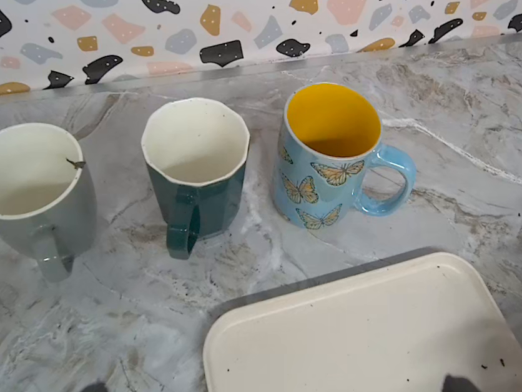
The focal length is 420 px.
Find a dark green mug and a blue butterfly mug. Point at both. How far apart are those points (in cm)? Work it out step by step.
Dark green mug: at (193, 137), depth ≈ 37.6 cm
Blue butterfly mug: at (331, 131), depth ≈ 40.6 cm
Difference in the image plane ≈ 12.7 cm
Depth difference = 40.6 − 37.6 = 3.0 cm
Distance = √(difference in the image plane² + depth difference²) = √(12.7² + 3.0²) = 13.0 cm
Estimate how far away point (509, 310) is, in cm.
40.6
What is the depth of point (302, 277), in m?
0.40
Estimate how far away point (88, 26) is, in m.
0.47
